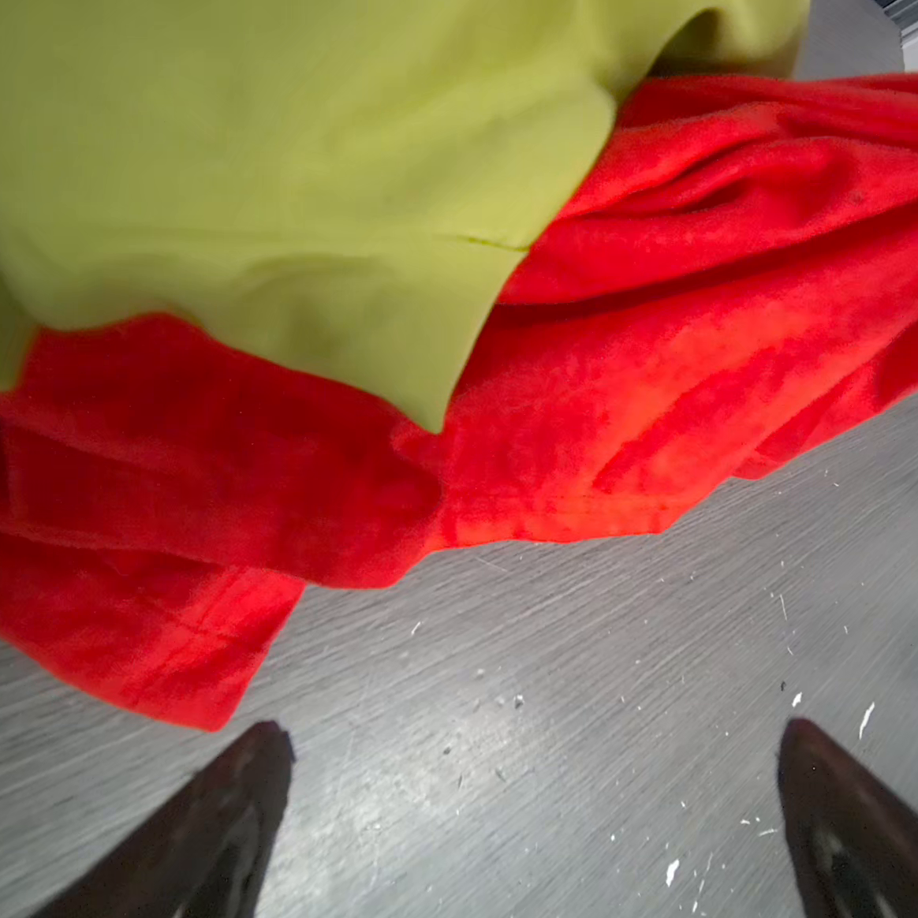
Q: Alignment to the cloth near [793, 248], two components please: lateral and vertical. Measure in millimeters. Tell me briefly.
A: Shift 62mm right and 73mm up.
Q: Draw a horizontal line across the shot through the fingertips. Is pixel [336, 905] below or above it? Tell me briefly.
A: In the shot, pixel [336, 905] is below the fingertips.
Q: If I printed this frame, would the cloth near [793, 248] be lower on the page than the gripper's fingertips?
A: No.
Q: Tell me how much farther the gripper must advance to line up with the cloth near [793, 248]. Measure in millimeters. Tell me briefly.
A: Roughly 63mm.
